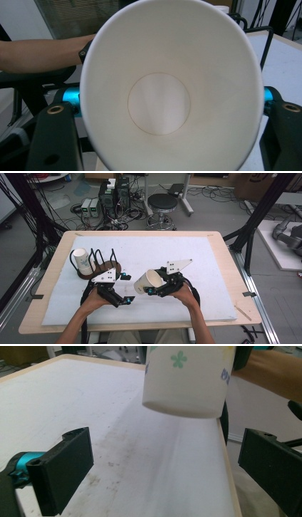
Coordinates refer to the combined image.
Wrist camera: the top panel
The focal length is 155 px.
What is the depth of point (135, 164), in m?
0.069
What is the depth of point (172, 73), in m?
0.121
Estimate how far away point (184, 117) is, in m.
0.113
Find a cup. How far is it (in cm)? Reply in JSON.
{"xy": [171, 88], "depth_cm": 12.0}
